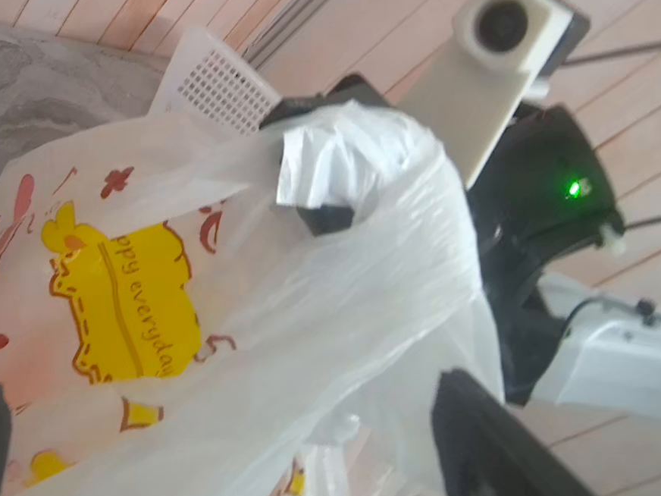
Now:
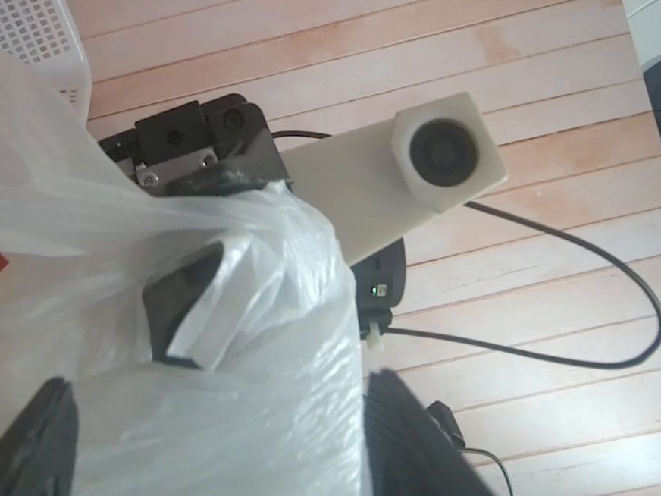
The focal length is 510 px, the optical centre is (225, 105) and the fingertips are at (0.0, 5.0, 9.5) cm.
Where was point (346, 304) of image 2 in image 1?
[433, 163]
